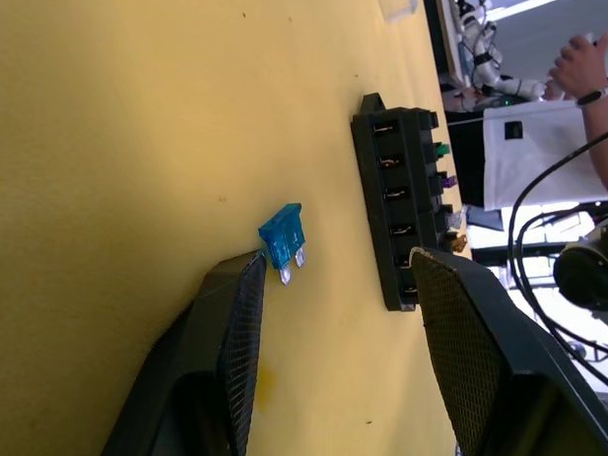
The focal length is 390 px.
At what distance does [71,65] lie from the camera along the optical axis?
0.204 ft

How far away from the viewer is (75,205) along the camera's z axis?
0.198 ft

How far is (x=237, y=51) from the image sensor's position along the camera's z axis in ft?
0.338

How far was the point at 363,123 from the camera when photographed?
0.173 meters

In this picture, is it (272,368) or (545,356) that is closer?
(545,356)

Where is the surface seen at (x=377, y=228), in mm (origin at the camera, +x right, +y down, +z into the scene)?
(33, 0, 178)

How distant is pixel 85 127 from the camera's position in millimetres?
63

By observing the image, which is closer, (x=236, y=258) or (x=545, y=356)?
(x=545, y=356)

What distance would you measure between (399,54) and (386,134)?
166 mm

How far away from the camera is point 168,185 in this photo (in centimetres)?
7.7

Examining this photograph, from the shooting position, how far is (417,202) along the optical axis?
17.5 centimetres

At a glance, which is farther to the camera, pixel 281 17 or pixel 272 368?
pixel 281 17

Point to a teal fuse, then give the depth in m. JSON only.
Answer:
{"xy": [283, 237], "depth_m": 0.107}

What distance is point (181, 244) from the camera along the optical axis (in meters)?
0.078

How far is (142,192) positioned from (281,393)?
5.9 cm

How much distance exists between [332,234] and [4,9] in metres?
0.106

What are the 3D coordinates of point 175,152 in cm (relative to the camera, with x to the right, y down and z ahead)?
(-2.6, -1.6, 7.9)

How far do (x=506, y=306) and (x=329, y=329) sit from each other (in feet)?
0.226
